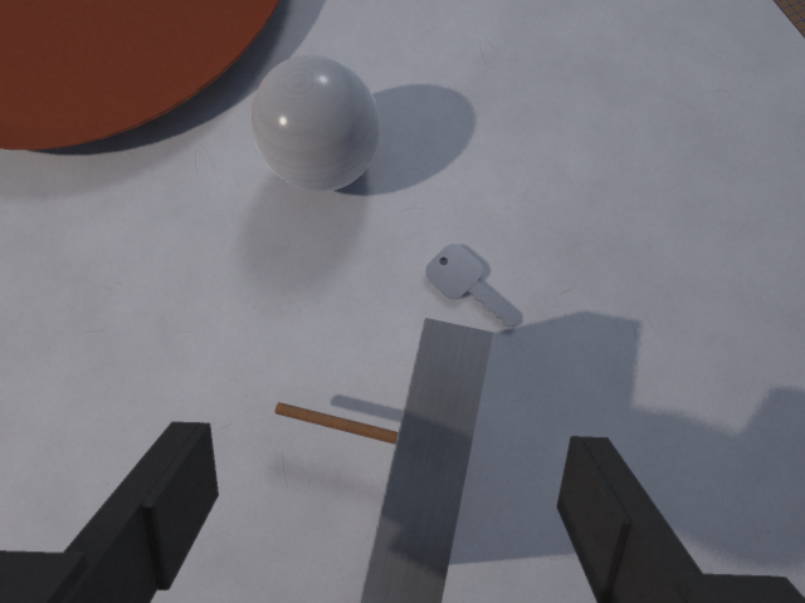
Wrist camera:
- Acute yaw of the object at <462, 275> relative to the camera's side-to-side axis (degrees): 45 deg
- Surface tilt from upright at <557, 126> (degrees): 90 deg
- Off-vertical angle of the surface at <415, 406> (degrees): 90 deg
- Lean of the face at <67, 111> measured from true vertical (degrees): 90 deg
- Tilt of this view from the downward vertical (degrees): 16 deg
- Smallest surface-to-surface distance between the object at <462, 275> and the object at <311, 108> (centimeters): 5.1cm
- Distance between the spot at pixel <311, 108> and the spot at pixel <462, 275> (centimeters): 9.4cm
